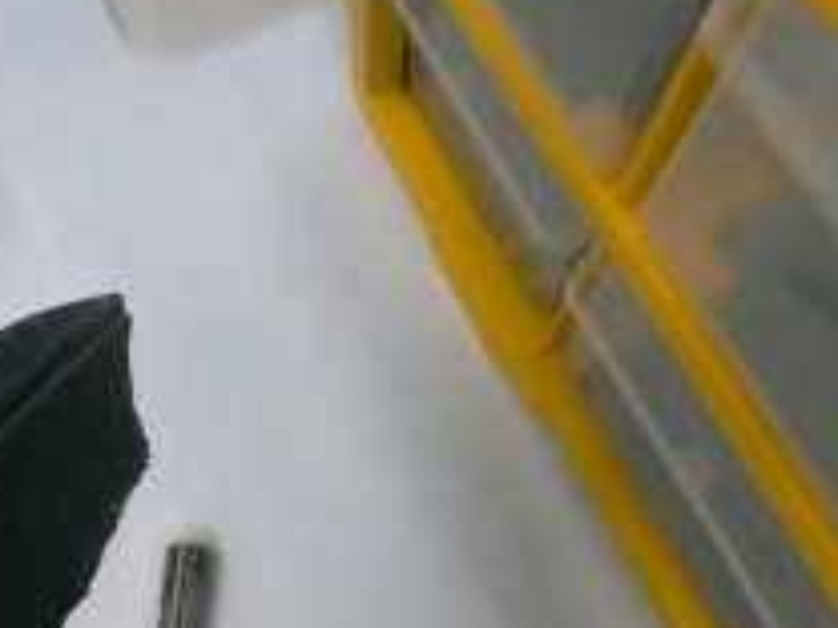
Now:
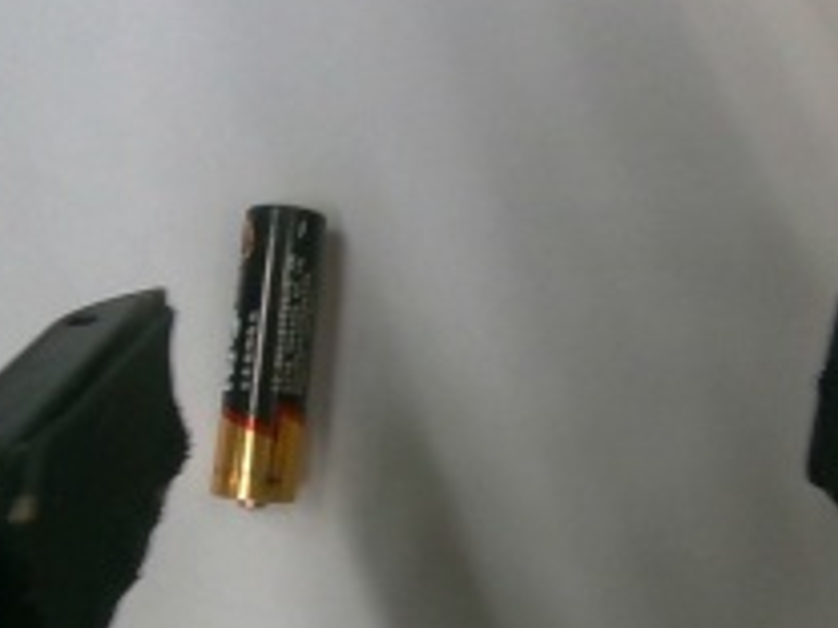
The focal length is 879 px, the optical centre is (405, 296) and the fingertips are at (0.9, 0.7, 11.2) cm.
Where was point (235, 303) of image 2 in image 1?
[160, 600]
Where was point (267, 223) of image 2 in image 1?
[177, 554]
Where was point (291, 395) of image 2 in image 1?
out of view
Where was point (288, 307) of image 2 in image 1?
[188, 602]
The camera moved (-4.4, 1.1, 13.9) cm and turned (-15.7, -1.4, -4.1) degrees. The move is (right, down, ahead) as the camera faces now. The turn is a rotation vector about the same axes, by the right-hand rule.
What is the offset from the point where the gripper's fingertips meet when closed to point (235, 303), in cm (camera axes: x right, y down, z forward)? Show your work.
Match in image 1: (160, 600)
Lens distortion: small
Without the rotation = (160, 600) rotated by (15.7, 1.4, 4.1) degrees = (183, 331)
Parallax in x = 183 - 235 = -52 px
Pixels from centre = 183 - 405 = -222 px
Depth = (focal length * move right - pixels from centre * move ahead) / parallax = (879 * (-4.4) - (-222) * 13.9) / (-52) = (-3867.6 - (-3085.8)) / (-52) = -781.8 / (-52) = 15.0 cm
Right of the camera = (x - centre x) * depth / focal length = (235 - 405) * 15.0 / 879 = -2.9 cm
Down from the camera = (y - centre y) * depth / focal length = (303 - 296) * 15.0 / 879 = 0.1 cm
From the fingertips = (right, down, depth) - fingertips = (-2.9, 0.1, 15.0) - (0.9, 0.7, 11.2) = (-3.8, -0.6, 3.8) cm
Between the fingers? no
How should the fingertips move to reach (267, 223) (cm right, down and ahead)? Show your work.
Match in image 1: (177, 554)
Lens distortion: small
Without the rotation = (177, 554) rotated by (15.7, 1.4, 4.1) degrees = (199, 290)
Parallax in x = 199 - 267 = -68 px
Pixels from centre = 199 - 405 = -206 px
Depth = (focal length * move right - pixels from centre * move ahead) / parallax = (879 * (-4.4) - (-206) * 13.9) / (-68) = (-3867.6 - (-2863.4)) / (-68) = -1004.2 / (-68) = 14.8 cm
Right of the camera = (x - centre x) * depth / focal length = (267 - 405) * 14.8 / 879 = -2.3 cm
Down from the camera = (y - centre y) * depth / focal length = (223 - 296) * 14.8 / 879 = -1.2 cm
From the fingertips = (right, down, depth) - fingertips = (-2.3, -1.2, 14.8) - (0.9, 0.7, 11.2) = (-3.2, -1.9, 3.6) cm
Between the fingers? no
